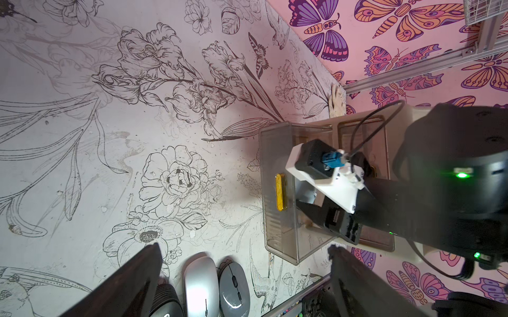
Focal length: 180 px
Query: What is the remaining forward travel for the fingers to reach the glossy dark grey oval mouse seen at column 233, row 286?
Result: approx. 11.7 centimetres
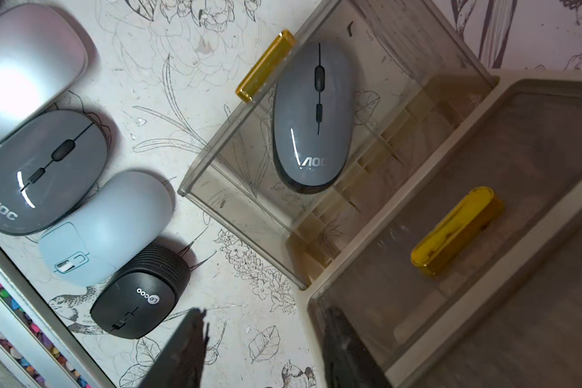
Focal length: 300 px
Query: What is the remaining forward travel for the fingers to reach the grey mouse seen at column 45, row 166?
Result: approx. 12.2 centimetres
